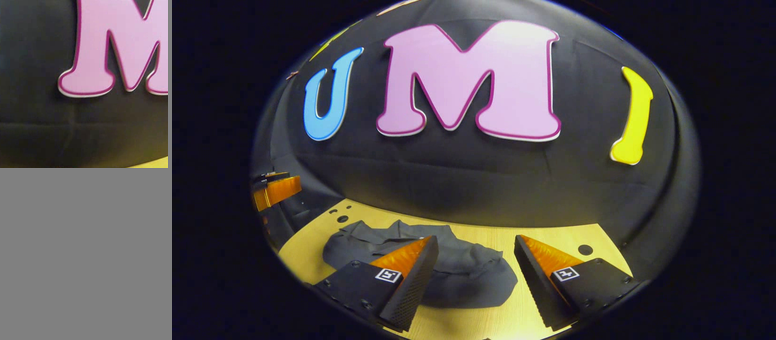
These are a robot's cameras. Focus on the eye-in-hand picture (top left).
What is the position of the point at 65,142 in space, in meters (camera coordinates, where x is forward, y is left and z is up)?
(0.373, 0.033, -0.145)

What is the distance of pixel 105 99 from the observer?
0.363m

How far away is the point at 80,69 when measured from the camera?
1.055 feet

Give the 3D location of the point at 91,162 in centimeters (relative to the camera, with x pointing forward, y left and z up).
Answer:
(43.8, -3.8, -23.1)

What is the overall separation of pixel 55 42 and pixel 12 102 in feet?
0.468

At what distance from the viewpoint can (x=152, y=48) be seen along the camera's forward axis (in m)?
0.367

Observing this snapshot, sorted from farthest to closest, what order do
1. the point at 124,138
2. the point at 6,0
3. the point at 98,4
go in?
the point at 124,138
the point at 98,4
the point at 6,0

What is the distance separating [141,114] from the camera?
0.416 m

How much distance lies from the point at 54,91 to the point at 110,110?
13.5 centimetres

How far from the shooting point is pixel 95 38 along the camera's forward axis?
0.316 metres

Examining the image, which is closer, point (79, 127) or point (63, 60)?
point (63, 60)

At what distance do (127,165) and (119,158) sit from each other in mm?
77

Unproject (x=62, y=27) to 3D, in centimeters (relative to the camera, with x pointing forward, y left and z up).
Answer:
(29.3, 3.1, 10.9)

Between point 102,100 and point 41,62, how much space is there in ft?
0.488

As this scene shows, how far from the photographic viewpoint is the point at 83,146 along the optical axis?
0.395m

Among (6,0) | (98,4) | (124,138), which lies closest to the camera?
(6,0)

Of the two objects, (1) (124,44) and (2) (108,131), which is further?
(2) (108,131)

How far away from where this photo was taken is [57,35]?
0.293 m

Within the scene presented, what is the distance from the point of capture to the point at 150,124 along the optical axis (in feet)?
1.455

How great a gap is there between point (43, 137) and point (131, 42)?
280 millimetres

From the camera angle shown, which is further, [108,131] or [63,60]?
[108,131]

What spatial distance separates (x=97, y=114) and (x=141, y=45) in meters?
0.185

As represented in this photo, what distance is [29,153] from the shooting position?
1.163 ft
